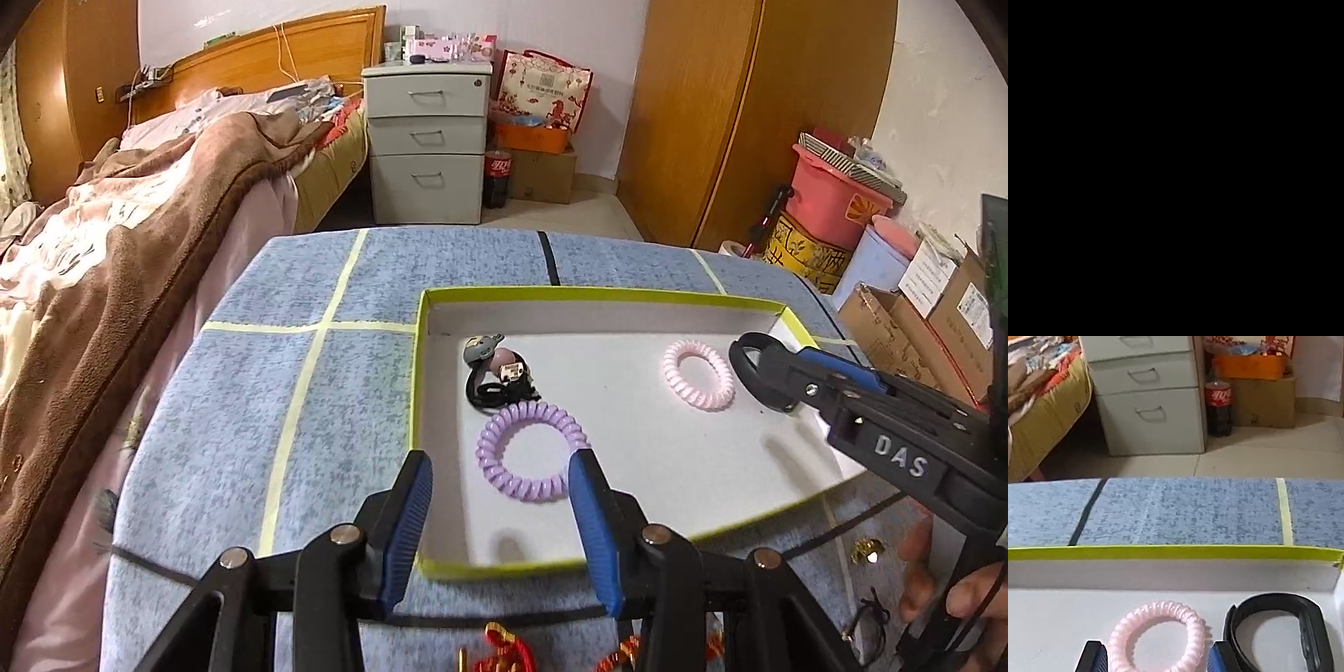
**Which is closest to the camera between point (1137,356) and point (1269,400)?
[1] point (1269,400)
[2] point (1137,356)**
[2]

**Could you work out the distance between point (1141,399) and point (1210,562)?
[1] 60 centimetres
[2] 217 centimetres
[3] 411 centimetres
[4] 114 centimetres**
[4]

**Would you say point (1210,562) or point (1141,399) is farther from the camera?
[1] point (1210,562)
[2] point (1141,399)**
[2]

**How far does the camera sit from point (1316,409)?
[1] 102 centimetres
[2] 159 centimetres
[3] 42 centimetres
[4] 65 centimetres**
[2]

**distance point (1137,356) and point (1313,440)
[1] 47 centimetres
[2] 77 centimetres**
[2]

